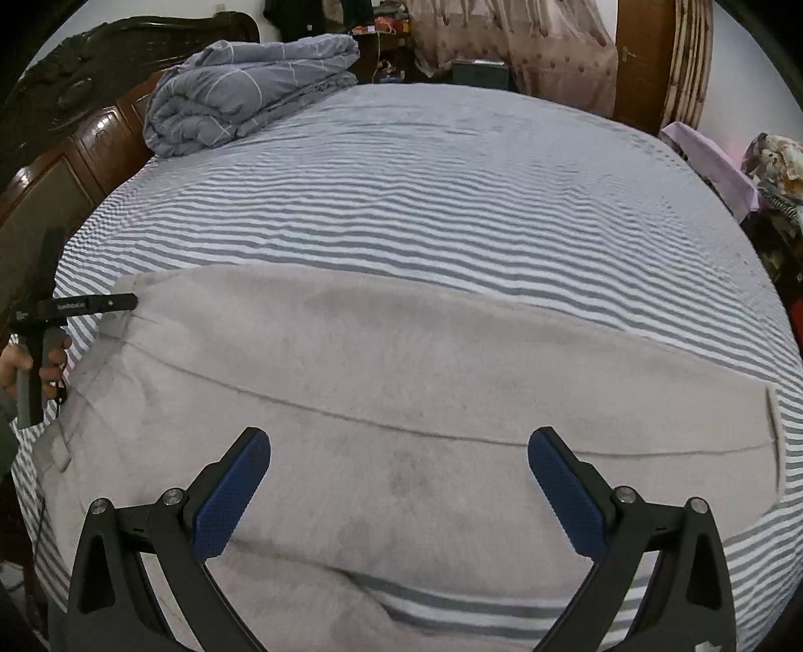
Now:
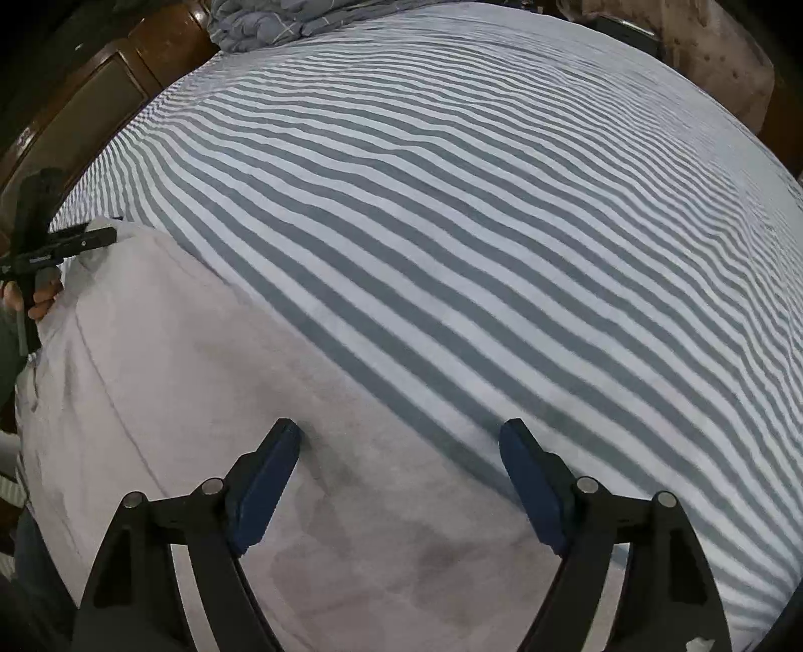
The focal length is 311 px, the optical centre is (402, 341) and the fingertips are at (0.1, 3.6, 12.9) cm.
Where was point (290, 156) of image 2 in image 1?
[301, 223]
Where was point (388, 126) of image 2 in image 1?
[368, 189]
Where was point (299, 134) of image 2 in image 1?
[306, 202]
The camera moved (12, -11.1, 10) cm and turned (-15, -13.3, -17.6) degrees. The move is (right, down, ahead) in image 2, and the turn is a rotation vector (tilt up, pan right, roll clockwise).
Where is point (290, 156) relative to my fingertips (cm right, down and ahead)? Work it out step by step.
Same point in image 1: (301, 223)
Lens distortion: too large to triangulate
Estimated depth ≈ 20.4 cm
Right of the camera ≈ -8.9 cm
Down from the camera ≈ -14.7 cm
Offset = (right, down, depth) − fingertips = (-8.9, -14.7, 20.4) − (0.1, 3.6, 12.9) = (-9.0, -18.3, 7.5) cm
Is that point where the fingertips would close? no
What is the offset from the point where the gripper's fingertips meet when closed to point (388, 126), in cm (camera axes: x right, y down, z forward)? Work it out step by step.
Same point in image 1: (368, 189)
Lens distortion: significant, but it mostly cancels in the depth
Without the rotation = (368, 189) rotated by (15, 13.3, 17.6) degrees = (513, 74)
Disparity in x = 513 − 388 = 125 px
Pixels from centre = 513 − 402 = 111 px
Depth = (focal length × move right − pixels from centre × move ahead) / disparity = (311 × 12 − 111 × 10) / 125 = (3732 − 1110) / 125 = 2622 / 125 = 21.0 cm
Right of the camera ≈ -1.1 cm
Down from the camera ≈ -17.6 cm
Offset = (right, down, depth) − fingertips = (-1.1, -17.6, 21.0) − (0.1, 3.6, 12.9) = (-1.2, -21.2, 8.1) cm
Is that point where the fingertips would close? no
